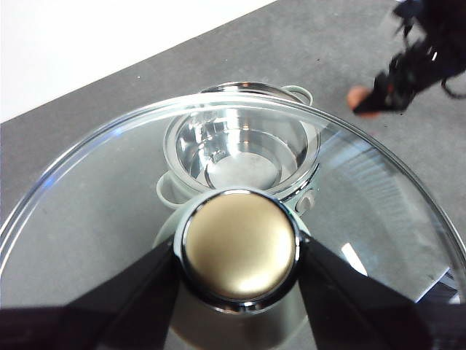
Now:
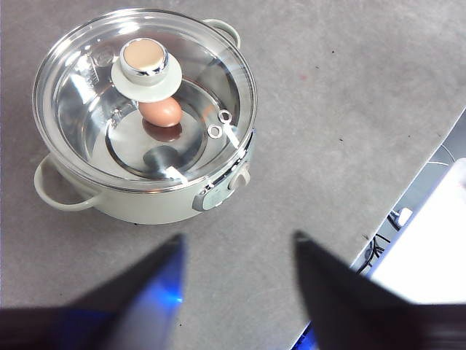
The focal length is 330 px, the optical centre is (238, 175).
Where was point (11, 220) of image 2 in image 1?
[131, 227]
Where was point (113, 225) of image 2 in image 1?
hidden
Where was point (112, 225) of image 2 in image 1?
hidden
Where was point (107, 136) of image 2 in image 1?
[206, 170]
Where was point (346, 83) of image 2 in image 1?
[410, 142]
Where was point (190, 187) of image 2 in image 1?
hidden
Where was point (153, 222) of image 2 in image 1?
hidden
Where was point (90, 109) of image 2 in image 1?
[197, 149]
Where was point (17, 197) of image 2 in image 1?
[137, 211]
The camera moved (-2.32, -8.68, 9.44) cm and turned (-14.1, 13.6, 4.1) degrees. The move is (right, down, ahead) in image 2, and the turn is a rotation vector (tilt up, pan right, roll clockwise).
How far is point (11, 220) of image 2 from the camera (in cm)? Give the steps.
Same point in image 1: (131, 227)
Lens distortion: small
Corrected for the turn = (131, 227) rotated by (14.1, -13.6, -4.1) degrees = (39, 158)
Disparity in y = 158 − 220 = -62 px
Pixels from centre = 158 − 175 = -17 px
Depth = (focal length × move down − pixels from centre × move ahead) / disparity = (330 × (-8.68) − (-17) × 9.44) / (-62) = (-2864.4 − (-160.48)) / (-62) = -2703.92 / (-62) = 43.6 cm
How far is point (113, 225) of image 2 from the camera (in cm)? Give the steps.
Same point in image 1: hidden, so can't triangulate
Depth by eye ≈ 44.4 cm
